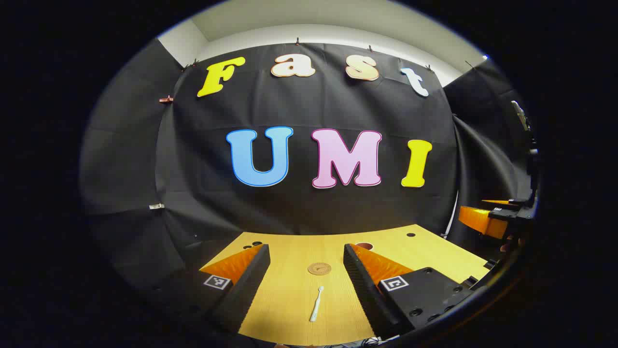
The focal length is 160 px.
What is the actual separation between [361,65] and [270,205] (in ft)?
3.454

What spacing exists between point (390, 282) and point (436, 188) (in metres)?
1.035

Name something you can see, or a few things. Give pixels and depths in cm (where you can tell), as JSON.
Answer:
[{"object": "round brown coaster", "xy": [318, 268], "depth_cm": 48.8}, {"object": "wooden desktop", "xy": [289, 299]}, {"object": "white toothbrush", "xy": [317, 303]}]

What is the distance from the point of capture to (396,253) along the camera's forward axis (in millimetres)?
542

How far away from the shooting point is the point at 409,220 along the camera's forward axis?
2.609 feet

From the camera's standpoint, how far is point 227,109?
644 mm

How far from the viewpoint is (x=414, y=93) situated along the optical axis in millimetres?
643

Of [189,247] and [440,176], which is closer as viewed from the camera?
[189,247]

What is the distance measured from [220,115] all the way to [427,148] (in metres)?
1.170

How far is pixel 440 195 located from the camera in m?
0.756

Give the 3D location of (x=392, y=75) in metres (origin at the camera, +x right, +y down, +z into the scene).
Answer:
(0.508, -0.708, 0.634)

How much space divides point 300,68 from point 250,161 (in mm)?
625

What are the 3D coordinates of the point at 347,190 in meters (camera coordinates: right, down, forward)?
(0.199, 0.070, 0.763)

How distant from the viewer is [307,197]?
0.770 meters

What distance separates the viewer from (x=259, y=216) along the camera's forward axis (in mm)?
779

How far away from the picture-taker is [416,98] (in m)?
0.648

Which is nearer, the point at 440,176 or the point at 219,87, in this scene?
the point at 219,87
